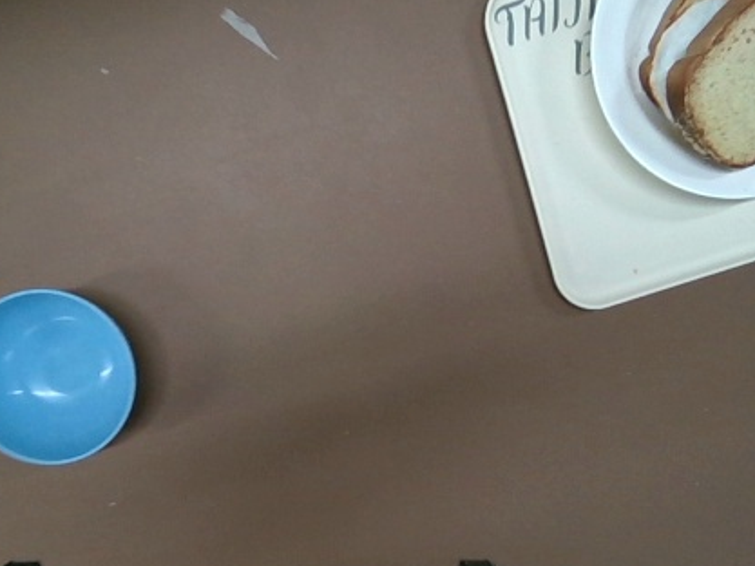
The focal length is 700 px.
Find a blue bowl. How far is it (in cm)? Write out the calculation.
Pixel: (44, 371)
Endpoints: (45, 290), (45, 463)
Size in the image = 463 - 290 = 173 px
Actual size ≈ 13.4 cm
Distance = focal length × actual size / size in the image = 700 × 13.4 / 173 = 54.2 cm
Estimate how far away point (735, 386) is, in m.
0.566
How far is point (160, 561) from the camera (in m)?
0.591
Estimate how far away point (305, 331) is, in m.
0.566
